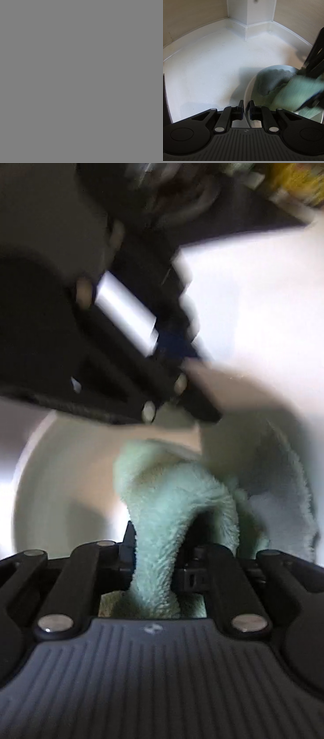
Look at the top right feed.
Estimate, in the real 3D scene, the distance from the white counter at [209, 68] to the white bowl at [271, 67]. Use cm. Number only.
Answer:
16.4
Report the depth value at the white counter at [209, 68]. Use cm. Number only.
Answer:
20.4
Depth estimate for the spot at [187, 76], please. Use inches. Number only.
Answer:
7.5
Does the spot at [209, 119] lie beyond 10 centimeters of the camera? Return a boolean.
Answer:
False
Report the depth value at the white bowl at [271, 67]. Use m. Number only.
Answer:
0.156
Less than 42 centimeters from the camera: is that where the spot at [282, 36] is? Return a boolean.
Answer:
True
